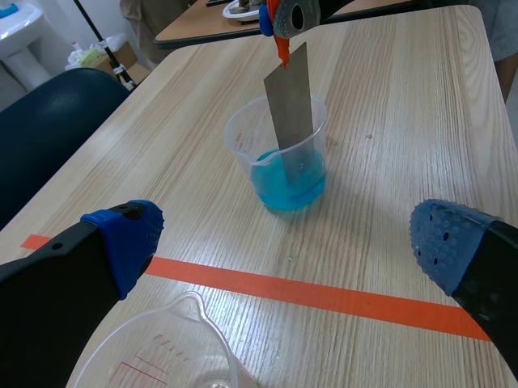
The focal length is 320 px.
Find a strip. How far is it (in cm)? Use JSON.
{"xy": [435, 317], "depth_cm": 22.2}
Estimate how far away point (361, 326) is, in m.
0.231
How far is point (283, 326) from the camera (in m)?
0.247
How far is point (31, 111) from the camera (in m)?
0.556
